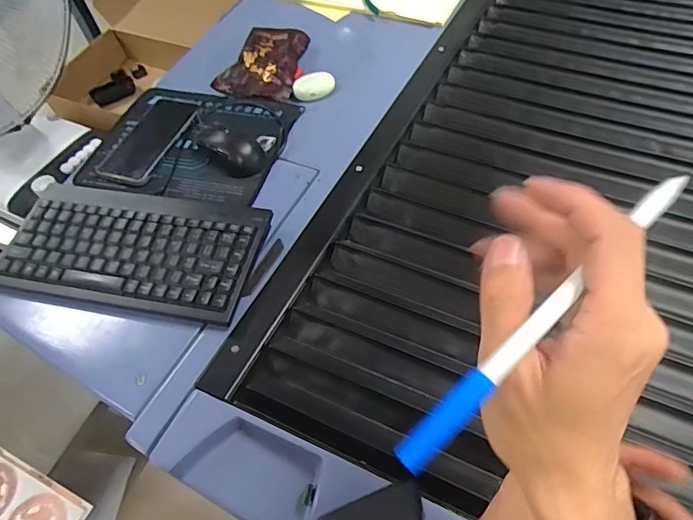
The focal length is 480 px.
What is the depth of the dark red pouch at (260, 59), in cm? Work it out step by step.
Opposite edges: (211, 86), (307, 35)
True size ~ 17.3 cm
Size in the image = sqrt((307 - 211)**2 + (86 - 35)**2) = 109 px
Distance from the camera = focal length * true size / size in the image = 480 * 17.3 / 109 = 76.2 cm
